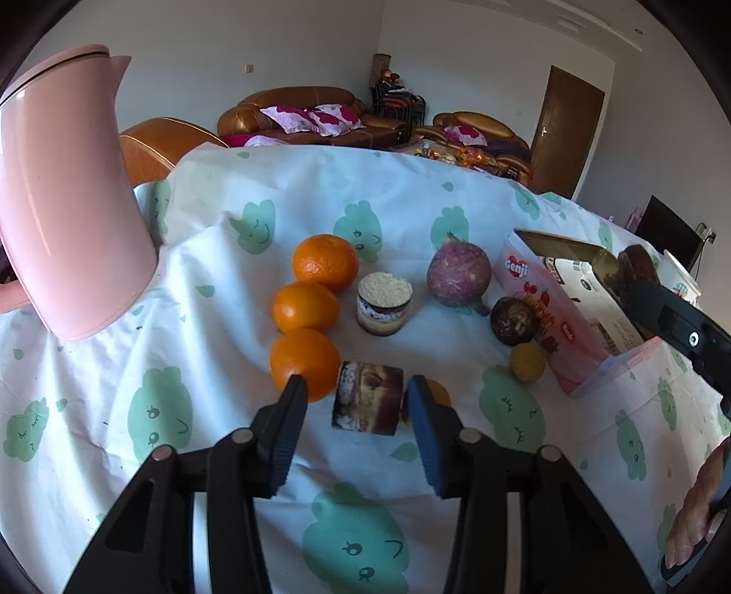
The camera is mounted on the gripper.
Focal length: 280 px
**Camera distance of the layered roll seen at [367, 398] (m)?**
0.11 metres

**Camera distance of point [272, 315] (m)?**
0.17 metres

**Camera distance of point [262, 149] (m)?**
0.24 metres

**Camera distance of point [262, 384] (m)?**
0.14 metres

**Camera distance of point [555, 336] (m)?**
0.17 metres

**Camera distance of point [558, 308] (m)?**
0.17 metres

